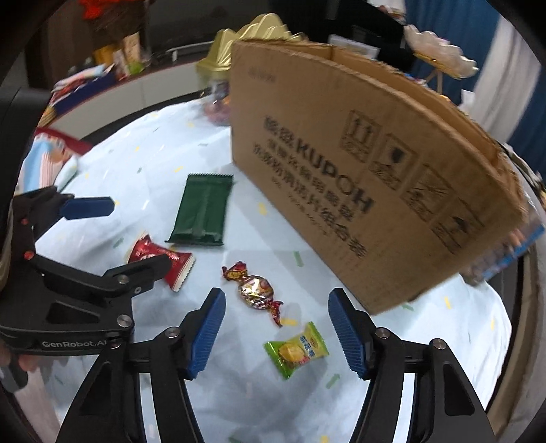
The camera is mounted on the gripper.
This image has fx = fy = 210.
depth margin the spot at (194, 89) over the spot at (208, 389): 81.7 cm
nearer to lens (the spot at (233, 180) / the spot at (259, 296)): The spot at (259, 296)
measured distance the spot at (259, 296) to the spot at (245, 339): 3.6 cm
distance from the spot at (194, 89) to the spot at (208, 389): 132.4 cm
the spot at (245, 339) distance from viewpoint: 14.5 cm
